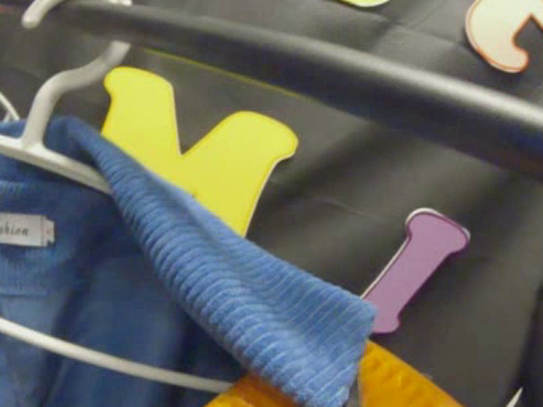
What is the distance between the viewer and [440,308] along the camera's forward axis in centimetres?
70.0

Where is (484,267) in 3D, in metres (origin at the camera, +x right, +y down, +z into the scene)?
(0.377, 0.139, 0.697)

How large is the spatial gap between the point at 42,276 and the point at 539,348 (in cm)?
77.4

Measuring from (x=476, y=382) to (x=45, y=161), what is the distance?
83.0cm

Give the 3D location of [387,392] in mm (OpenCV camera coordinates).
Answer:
(32, 65, 113)

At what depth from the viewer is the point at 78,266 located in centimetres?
19.4

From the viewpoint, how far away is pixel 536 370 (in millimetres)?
611

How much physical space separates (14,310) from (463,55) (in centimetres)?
77.2

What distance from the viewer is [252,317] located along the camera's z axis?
127 millimetres

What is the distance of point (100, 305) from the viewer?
0.624 feet

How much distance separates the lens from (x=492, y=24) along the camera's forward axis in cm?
66.9

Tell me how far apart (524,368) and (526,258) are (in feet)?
0.83

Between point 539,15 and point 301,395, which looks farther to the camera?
point 539,15

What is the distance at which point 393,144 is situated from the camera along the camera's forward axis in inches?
26.99

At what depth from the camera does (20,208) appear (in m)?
0.19

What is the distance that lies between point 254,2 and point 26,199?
24.69 inches

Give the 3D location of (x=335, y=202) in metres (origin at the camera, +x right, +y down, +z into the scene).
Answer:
(0.103, -0.002, 0.689)

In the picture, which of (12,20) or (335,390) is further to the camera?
(12,20)

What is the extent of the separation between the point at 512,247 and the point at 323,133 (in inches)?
16.61

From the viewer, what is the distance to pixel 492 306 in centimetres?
69.8

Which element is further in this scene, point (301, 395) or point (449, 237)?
point (449, 237)
